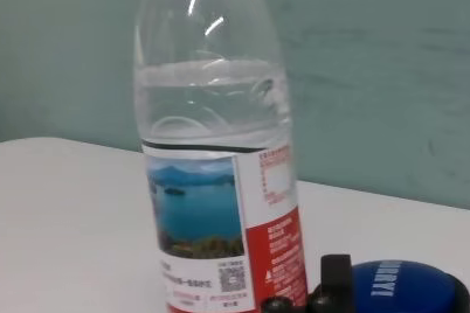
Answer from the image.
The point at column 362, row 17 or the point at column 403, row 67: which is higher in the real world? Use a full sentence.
Of the point at column 362, row 17 and the point at column 403, row 67, the point at column 362, row 17 is higher.
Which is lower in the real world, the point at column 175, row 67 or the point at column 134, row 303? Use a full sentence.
The one that's lower is the point at column 134, row 303.
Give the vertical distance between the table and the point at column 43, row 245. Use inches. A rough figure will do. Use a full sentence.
The point at column 43, row 245 is 0 inches above the table.
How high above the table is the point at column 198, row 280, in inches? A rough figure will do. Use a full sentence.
Relative to the table, the height of the point at column 198, row 280 is 3 inches.
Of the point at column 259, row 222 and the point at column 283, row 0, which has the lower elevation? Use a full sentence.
Of the point at column 259, row 222 and the point at column 283, row 0, the point at column 259, row 222 is lower.
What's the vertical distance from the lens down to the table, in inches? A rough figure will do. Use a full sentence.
The camera is 7 inches above the table.
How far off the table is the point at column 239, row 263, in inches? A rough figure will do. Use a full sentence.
Relative to the table, the height of the point at column 239, row 263 is 3 inches.
